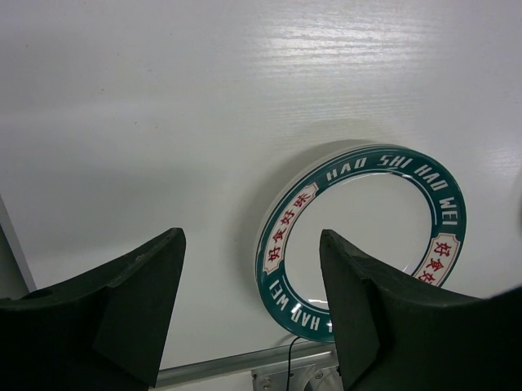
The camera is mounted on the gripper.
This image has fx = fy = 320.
Relative to the gripper, the plate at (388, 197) is on the right.
The approach-axis offset between the TCP and the plate is 9.8 cm.
